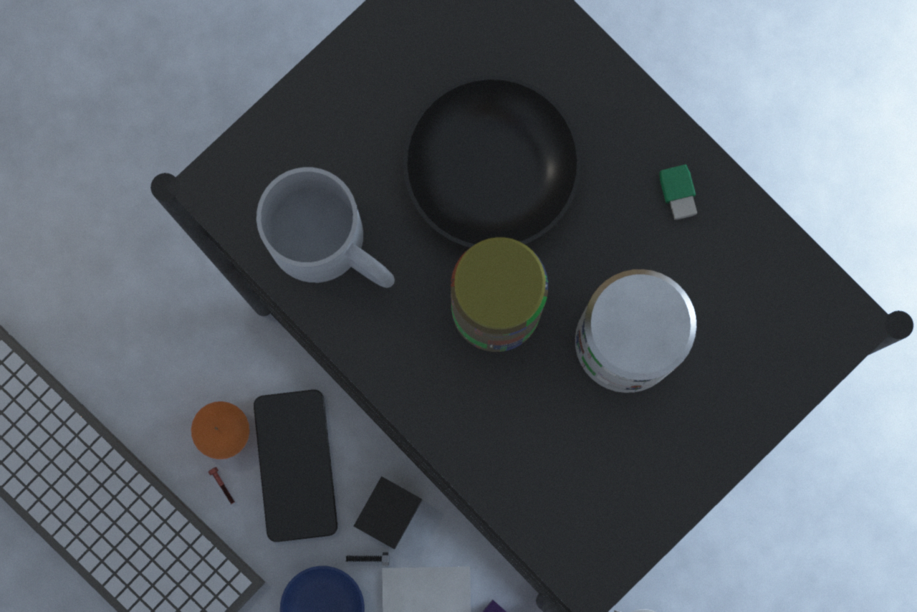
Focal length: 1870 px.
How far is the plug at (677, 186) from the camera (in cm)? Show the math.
Actual span ≈ 3.7 cm
Endpoints: (673, 168), (685, 217)
Span in pixels = √((685 − 673)² + (217 − 168)²) = 50 px
Distance = focal length × actual span / span in pixels = 1870 × 3.7 / 50 = 138.4 cm
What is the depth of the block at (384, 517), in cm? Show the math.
Actual span ≈ 6.0 cm
Endpoints: (373, 538), (402, 488)
Span in pixels = √((402 − 373)² + (538 − 488)²) = 58 px
Distance = focal length × actual span / span in pixels = 1870 × 6.0 / 58 = 193.4 cm
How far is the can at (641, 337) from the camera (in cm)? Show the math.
Actual span ≈ 7.3 cm
Endpoints: (595, 291), (673, 370)
Span in pixels = √((673 − 595)² + (370 − 291)²) = 111 px
Distance = focal length × actual span / span in pixels = 1870 × 7.3 / 111 = 123.0 cm
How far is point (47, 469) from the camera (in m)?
2.003
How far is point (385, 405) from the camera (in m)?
1.339
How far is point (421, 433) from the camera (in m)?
1.336
